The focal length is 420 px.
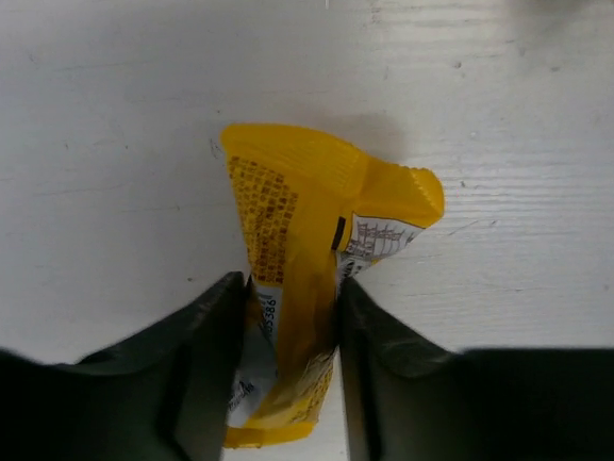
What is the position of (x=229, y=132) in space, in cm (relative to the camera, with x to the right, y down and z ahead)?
(-2.1, -2.6, 11.2)

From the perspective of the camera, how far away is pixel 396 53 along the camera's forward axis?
0.411ft

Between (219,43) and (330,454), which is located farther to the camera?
(330,454)

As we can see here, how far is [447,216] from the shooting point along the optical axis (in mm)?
145

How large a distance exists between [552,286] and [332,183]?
0.100 meters

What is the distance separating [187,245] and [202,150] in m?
0.036

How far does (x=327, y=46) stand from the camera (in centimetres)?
12.5

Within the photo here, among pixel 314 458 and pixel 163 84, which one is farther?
pixel 314 458

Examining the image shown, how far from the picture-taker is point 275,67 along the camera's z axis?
0.420 feet

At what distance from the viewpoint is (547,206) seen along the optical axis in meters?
0.142

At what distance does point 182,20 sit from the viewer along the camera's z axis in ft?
0.406

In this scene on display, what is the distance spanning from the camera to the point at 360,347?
82 mm

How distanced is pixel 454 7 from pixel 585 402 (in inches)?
4.69

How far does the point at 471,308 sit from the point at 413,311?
2.2cm

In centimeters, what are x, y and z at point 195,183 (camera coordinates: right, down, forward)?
(-3.8, -1.6, 14.3)

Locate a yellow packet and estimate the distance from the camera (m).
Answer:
[292,200], 0.112 m

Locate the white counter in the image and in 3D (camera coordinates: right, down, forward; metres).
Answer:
(99, 104), at (-0.067, -0.041, 0.134)

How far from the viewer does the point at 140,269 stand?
158 millimetres

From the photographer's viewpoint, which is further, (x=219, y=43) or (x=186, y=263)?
(x=186, y=263)
